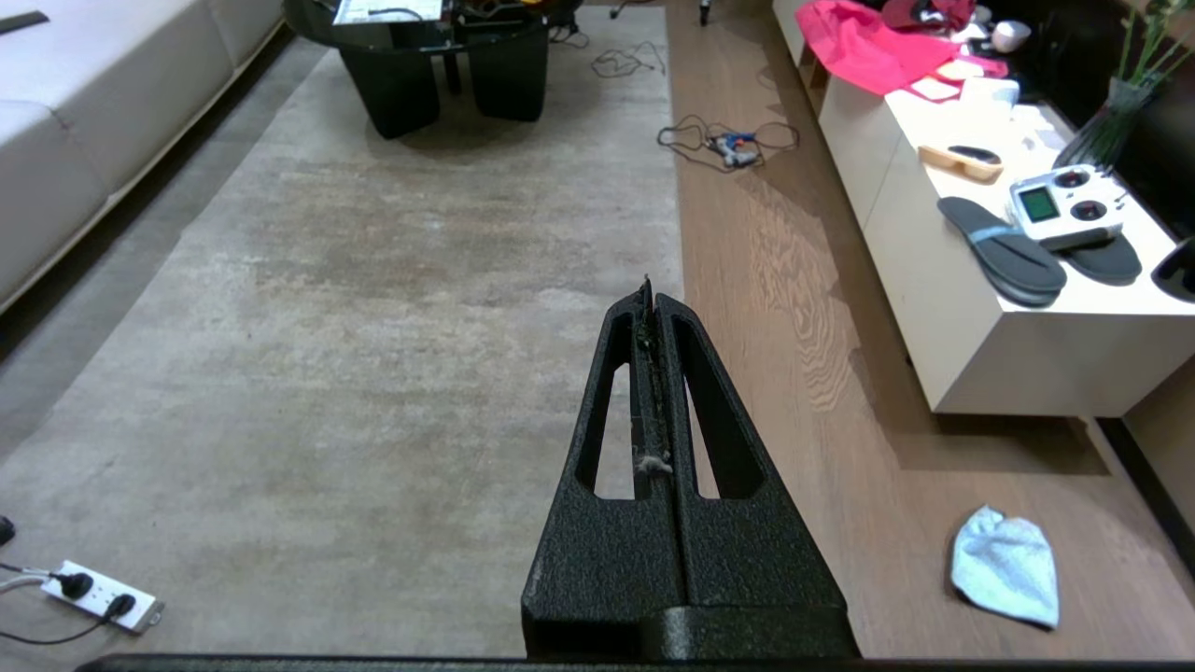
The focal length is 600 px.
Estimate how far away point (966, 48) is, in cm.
162.3
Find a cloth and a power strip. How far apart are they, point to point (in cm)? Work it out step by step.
Cloth: at (1005, 565), depth ~ 107.9 cm
Power strip: at (98, 593), depth ~ 104.8 cm
Offset across the image ~ 160.4 cm
Depth offset = 107.9 - 104.8 = 3.1 cm
Straight-line distance = sqrt(offset across the image**2 + depth offset**2) = sqrt(160.4**2 + 3.1**2) = 160.4 cm
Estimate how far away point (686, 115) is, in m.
2.162
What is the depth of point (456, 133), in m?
2.077
